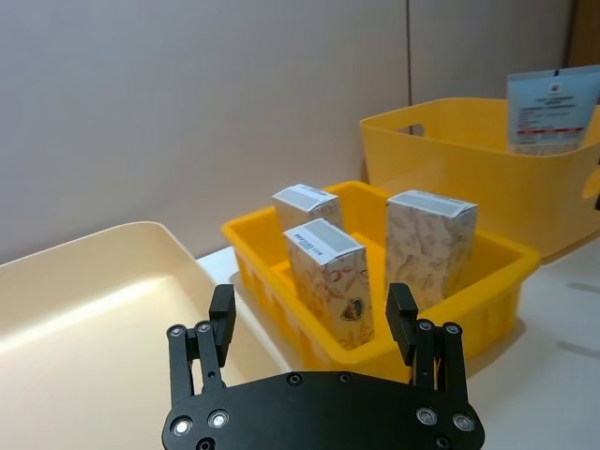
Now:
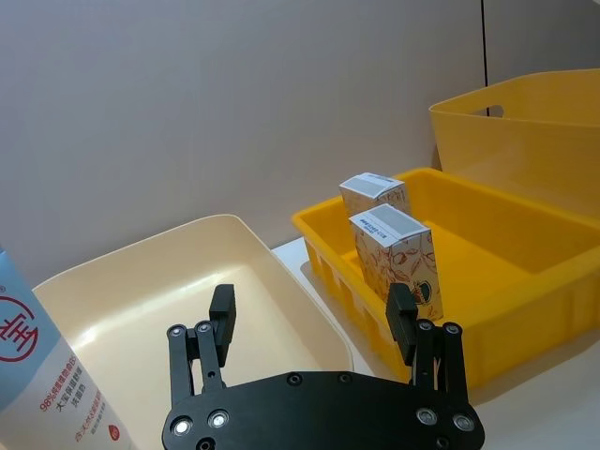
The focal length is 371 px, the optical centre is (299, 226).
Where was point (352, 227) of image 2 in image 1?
[287, 241]
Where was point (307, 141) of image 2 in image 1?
[239, 147]
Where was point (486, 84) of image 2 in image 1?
[409, 99]
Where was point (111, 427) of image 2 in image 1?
out of view
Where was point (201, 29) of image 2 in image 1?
[125, 18]
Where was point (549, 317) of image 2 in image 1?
[469, 331]
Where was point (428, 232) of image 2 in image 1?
[363, 249]
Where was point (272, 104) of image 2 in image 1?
[203, 107]
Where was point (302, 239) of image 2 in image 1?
[230, 250]
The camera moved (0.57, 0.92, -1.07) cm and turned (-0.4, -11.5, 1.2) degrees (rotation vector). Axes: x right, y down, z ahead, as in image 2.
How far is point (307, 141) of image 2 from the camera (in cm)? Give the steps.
In image 1: (239, 147)
Lens distortion: small
With the camera's turn undone = (239, 147) rotated by (0.4, 11.5, -1.2) degrees = (312, 146)
Disparity in x = 312 - 307 = 5 px, too small to triangulate
Estimated depth ≈ 48.9 cm
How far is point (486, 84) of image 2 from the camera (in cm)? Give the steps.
In image 1: (409, 99)
Lens distortion: small
With the camera's turn undone = (409, 99) rotated by (0.4, 11.5, -1.2) degrees = (494, 82)
Disparity in x = 494 - 486 = 8 px, too small to triangulate
Estimated depth ≈ 56.7 cm
